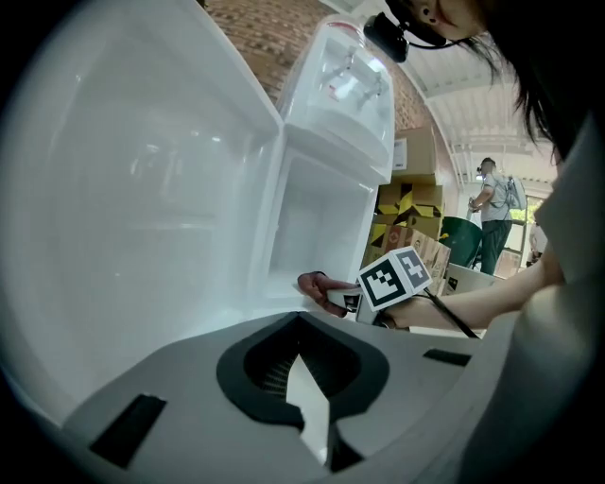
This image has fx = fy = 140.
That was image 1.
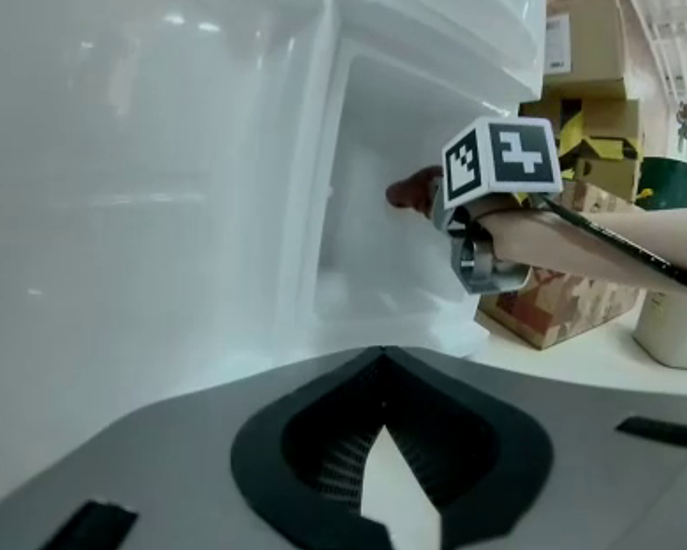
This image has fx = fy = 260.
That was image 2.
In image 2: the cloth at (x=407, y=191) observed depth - 0.376 meters.
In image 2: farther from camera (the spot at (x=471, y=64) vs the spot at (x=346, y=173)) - The spot at (x=346, y=173).
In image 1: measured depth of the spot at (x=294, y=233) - 0.458 meters.
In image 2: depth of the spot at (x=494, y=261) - 0.244 meters.
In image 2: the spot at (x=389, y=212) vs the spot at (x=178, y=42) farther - The spot at (x=389, y=212).
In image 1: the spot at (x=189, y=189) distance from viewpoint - 0.128 meters.
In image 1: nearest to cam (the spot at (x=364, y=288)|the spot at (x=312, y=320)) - The spot at (x=312, y=320).
